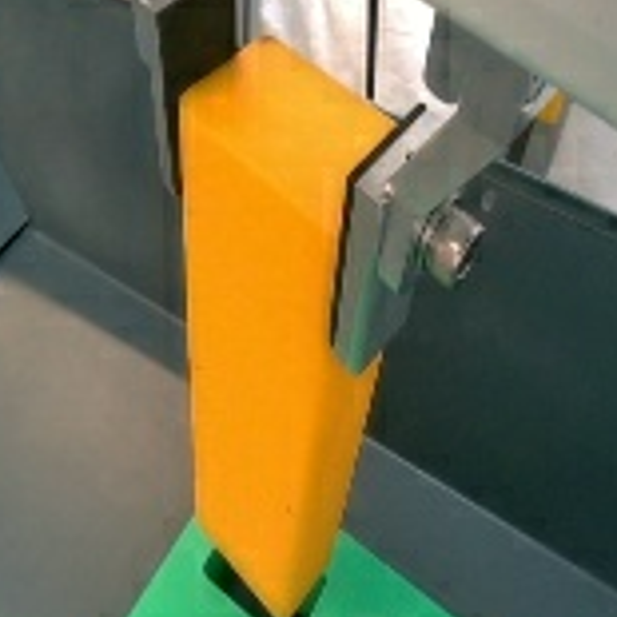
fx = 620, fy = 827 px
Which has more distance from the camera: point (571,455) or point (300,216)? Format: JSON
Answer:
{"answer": "point (571,455)"}
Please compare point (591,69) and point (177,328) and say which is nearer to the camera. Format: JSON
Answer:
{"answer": "point (591,69)"}
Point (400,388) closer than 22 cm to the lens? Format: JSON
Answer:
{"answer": false}
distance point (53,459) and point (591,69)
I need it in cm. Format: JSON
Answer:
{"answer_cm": 36.6}
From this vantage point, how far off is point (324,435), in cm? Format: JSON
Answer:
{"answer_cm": 17.0}
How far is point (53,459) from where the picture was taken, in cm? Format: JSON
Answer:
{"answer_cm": 37.1}
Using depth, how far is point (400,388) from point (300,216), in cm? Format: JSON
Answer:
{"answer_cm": 27.0}
